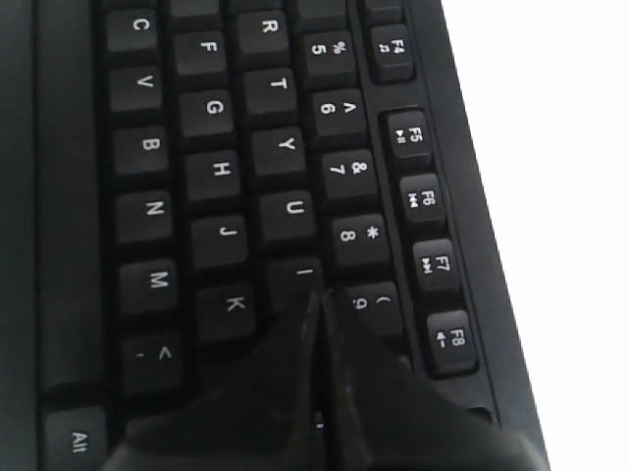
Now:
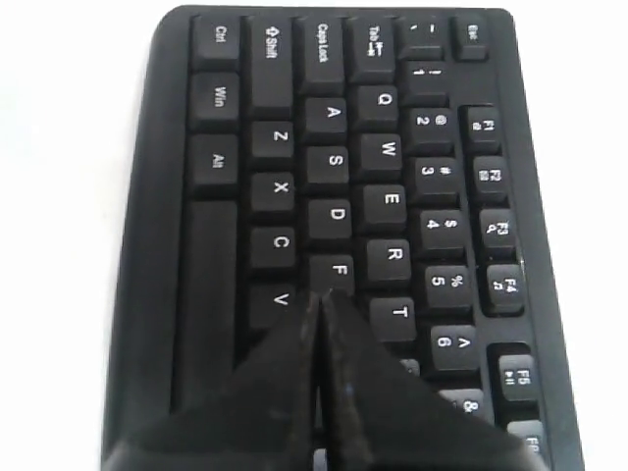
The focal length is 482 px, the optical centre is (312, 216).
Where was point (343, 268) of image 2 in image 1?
[212, 46]
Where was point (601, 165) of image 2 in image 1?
out of view
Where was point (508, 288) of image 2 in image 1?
[395, 51]
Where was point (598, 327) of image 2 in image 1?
[507, 103]
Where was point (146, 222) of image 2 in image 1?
out of view
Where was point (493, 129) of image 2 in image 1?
out of view
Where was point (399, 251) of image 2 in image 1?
[274, 24]
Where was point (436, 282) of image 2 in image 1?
[315, 51]
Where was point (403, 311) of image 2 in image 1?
[280, 84]
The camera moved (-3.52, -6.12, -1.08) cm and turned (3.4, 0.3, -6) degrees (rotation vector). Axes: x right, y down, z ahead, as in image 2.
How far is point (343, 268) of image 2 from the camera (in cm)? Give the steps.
Same point in image 1: (212, 46)
Lens distortion: small
Corrected for the turn = (212, 46) rotated by (-3.4, -0.3, 6) degrees = (228, 68)
Shift in y = 68 - 268 = -200 px
Pixels from centre = 68 - 216 = -148 px
Depth = (focal length * move down - pixels from centre * move ahead) / shift = (482 * (-6.12) - (-148) * (-1.08)) / (-200) = (-2949.84 - 159.84) / (-200) = -3109.68 / (-200) = 15.5 cm
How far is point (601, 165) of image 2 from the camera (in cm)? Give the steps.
Same point in image 1: out of view, so can't triangulate
Depth ≈ 19.3 cm
